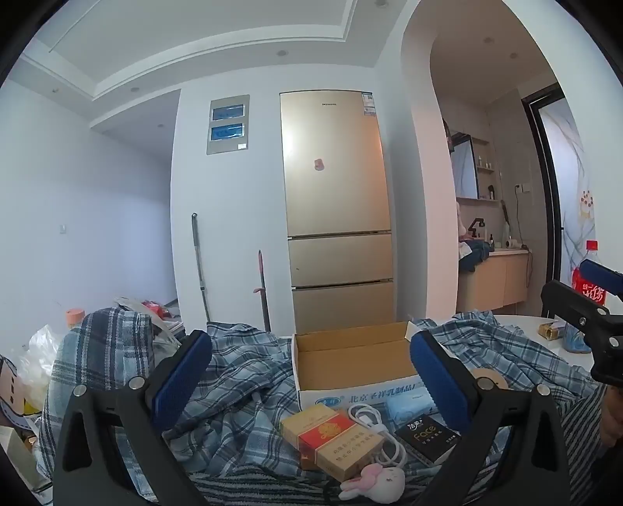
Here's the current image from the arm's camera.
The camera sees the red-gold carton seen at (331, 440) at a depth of 17.0 centimeters.
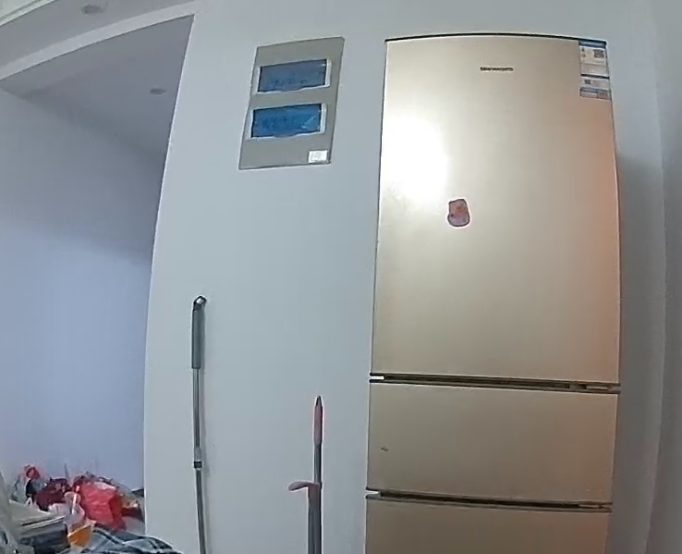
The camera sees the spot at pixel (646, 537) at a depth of 138.5 centimeters.
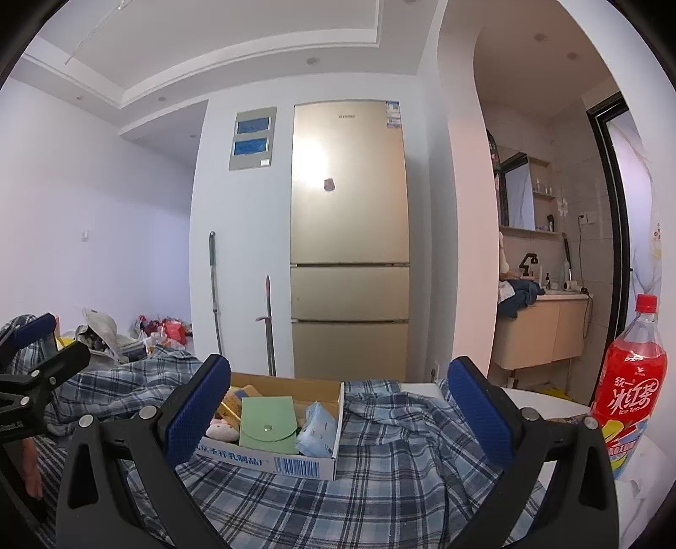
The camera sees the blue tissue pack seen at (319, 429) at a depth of 25.6 centimeters.
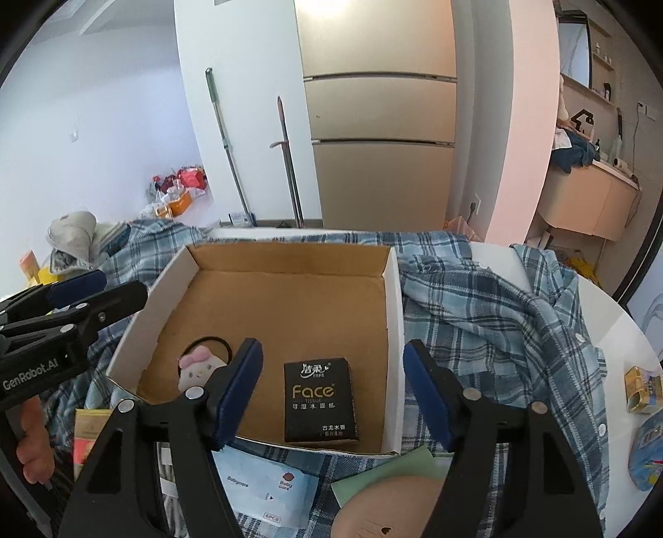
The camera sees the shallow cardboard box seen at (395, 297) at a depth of 19.7 centimeters.
